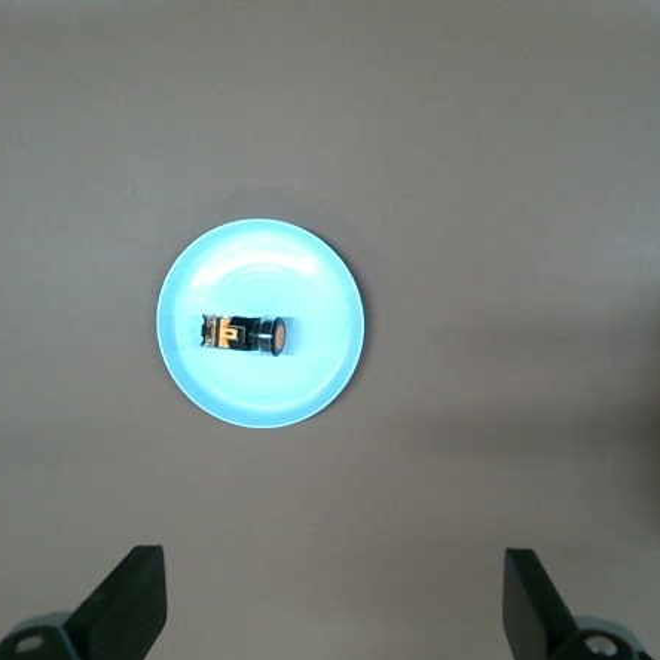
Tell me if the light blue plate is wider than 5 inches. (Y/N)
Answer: Y
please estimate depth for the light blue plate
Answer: 20.5 inches
